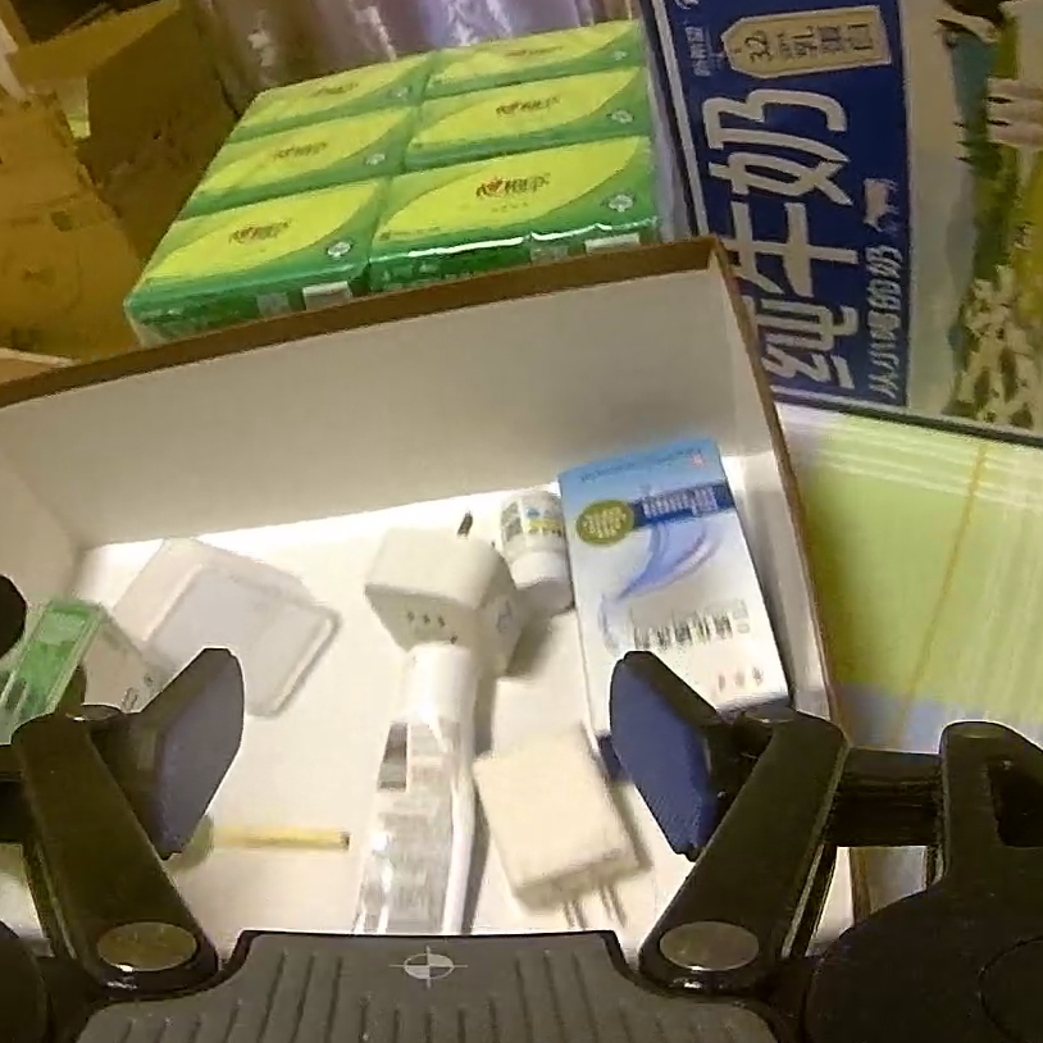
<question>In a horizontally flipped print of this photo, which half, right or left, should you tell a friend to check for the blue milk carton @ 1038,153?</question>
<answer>left</answer>
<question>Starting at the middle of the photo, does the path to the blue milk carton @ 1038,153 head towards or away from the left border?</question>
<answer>away from</answer>
